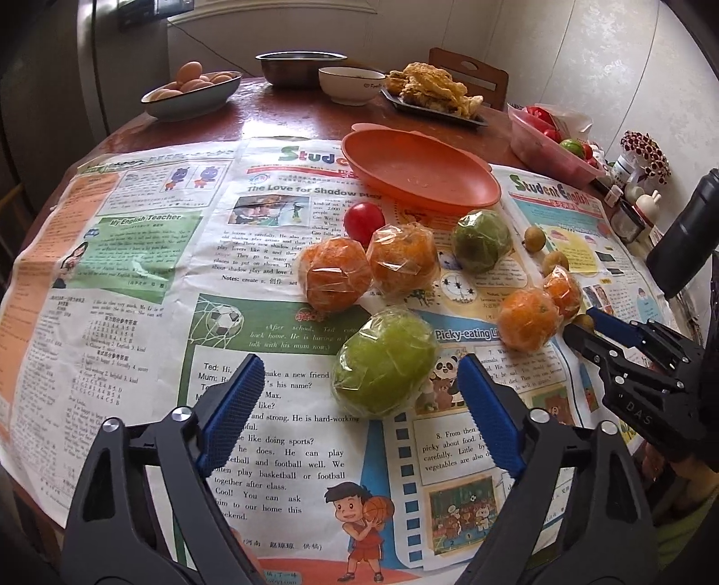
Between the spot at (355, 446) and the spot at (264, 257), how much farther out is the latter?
The spot at (264, 257) sits 56 millimetres further back.

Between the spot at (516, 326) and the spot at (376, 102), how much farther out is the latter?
The spot at (376, 102) sits 282 millimetres further back.

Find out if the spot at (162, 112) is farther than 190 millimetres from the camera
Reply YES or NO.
YES.

